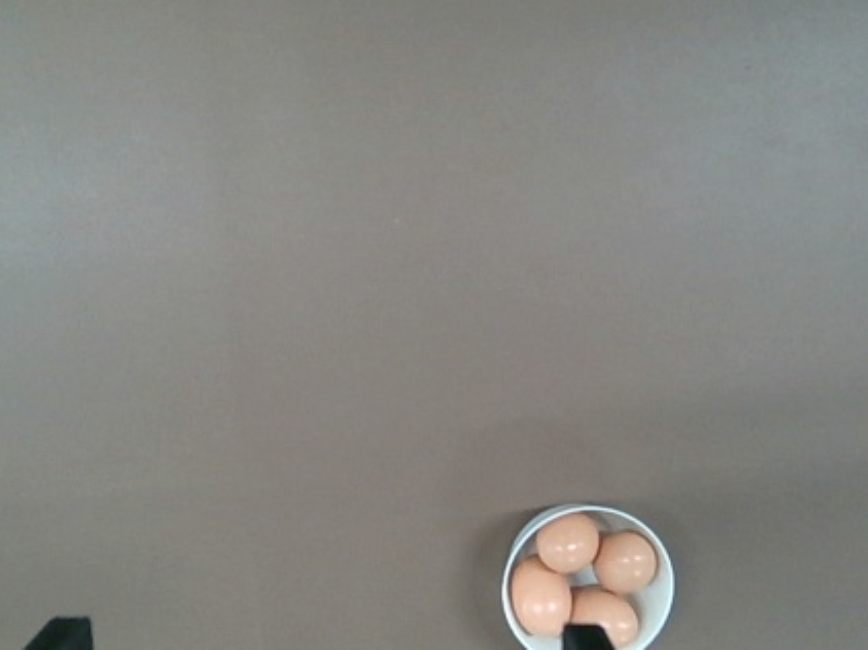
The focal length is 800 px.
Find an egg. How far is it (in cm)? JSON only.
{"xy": [568, 542], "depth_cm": 54.3}
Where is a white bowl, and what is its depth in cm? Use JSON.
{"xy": [651, 603], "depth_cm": 56.2}
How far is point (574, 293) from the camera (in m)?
0.57
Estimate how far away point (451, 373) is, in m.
0.58
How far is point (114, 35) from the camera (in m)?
0.55
